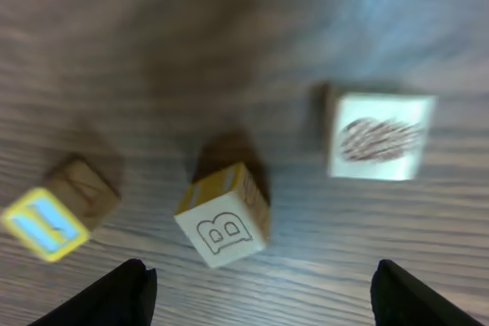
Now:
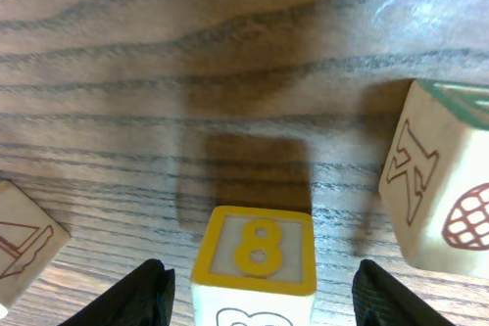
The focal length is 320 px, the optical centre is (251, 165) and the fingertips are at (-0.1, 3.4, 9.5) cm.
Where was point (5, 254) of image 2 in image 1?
[85, 201]
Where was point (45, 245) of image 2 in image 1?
[106, 201]
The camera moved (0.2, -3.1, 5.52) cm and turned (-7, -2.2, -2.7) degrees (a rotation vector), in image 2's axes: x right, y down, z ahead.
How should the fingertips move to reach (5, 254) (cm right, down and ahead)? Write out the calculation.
Match in image 1: (85, 201)
Lens distortion: small
Without the rotation = (85, 201) rotated by (7, 2.2, 2.7) degrees = (100, 154)
Disparity in y = 154 − 254 = -100 px
Pixels from centre = 154 − 165 = -11 px
Depth = (focal length × move down − pixels from centre × move ahead) / disparity = (320 × (-3.1) − (-11) × 5.52) / (-100) = (-992 − (-60.72)) / (-100) = -931.28 / (-100) = 9.3 cm
Right of the camera = (x − centre x) × depth / focal length = (5 − 251) × 9.3 / 320 = -7.1 cm
Down from the camera = (y − centre y) × depth / focal length = (254 − 165) × 9.3 / 320 = 2.6 cm
From the fingertips = (right, down, depth) − fingertips = (-7.1, 2.6, 9.3) − (-0.1, 3.4, 9.5) = (-7.0, -0.8, -0.2) cm
Between the fingers? no
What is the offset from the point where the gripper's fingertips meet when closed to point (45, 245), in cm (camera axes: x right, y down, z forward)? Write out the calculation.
Match in image 1: (106, 201)
Lens distortion: small
Without the rotation = (106, 201) rotated by (7, 2.2, 2.7) degrees = (121, 155)
Disparity in y = 155 − 245 = -90 px
Pixels from centre = 155 − 165 = -10 px
Depth = (focal length × move down − pixels from centre × move ahead) / disparity = (320 × (-3.1) − (-10) × 5.52) / (-90) = (-992 − (-55.2)) / (-90) = -936.8 / (-90) = 10.4 cm
Right of the camera = (x − centre x) × depth / focal length = (45 − 251) × 10.4 / 320 = -6.7 cm
Down from the camera = (y − centre y) × depth / focal length = (245 − 165) × 10.4 / 320 = 2.6 cm
From the fingertips = (right, down, depth) − fingertips = (-6.7, 2.6, 10.4) − (-0.1, 3.4, 9.5) = (-6.6, -0.8, 0.9) cm
Between the fingers? no
